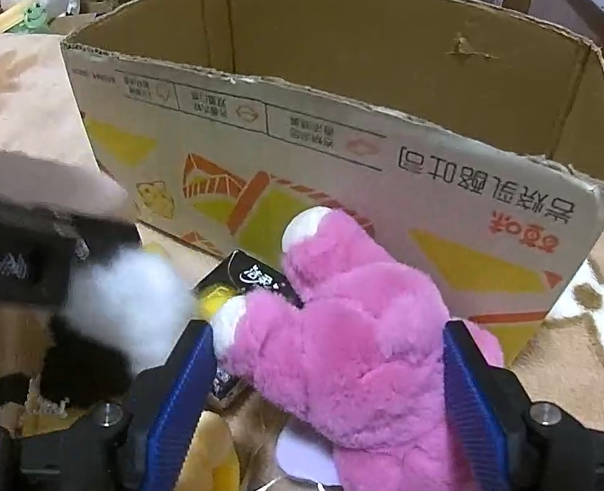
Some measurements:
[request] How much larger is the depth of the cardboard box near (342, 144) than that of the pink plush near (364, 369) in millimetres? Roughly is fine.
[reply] 24 millimeters.
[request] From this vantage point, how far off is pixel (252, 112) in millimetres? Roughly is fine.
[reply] 141 millimeters.
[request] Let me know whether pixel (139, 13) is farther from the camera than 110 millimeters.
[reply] Yes.
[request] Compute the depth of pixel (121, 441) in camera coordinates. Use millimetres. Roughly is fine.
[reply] 70 millimeters.
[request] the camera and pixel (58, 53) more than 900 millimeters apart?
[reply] No.
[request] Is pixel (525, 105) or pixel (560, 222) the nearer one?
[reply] Pixel (560, 222).
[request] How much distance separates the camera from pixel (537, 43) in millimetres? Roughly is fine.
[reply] 194 millimeters.
